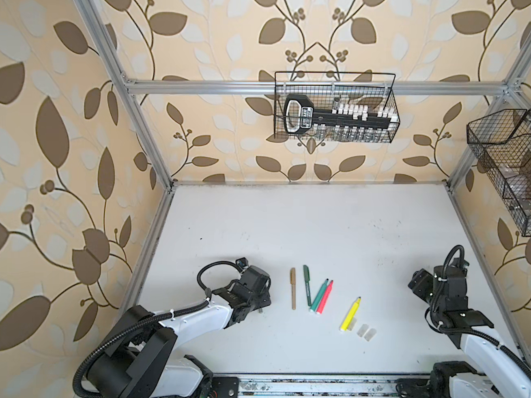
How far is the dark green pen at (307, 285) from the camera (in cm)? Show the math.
Actual size: about 12.8 cm
Opposite edges: (305, 265), (309, 305)
Size in the image = sqrt((309 - 305)^2 + (305 - 265)^2) = 40 px
Focal length: about 300 px
Depth = focal length * actual size / size in the image = 300 * 12.8 / 40 = 96.0 cm
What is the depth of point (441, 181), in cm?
125.4
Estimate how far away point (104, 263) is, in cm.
87.1
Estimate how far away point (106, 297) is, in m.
0.879
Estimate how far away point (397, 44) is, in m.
0.850
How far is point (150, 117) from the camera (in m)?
1.042
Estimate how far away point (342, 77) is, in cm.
92.3
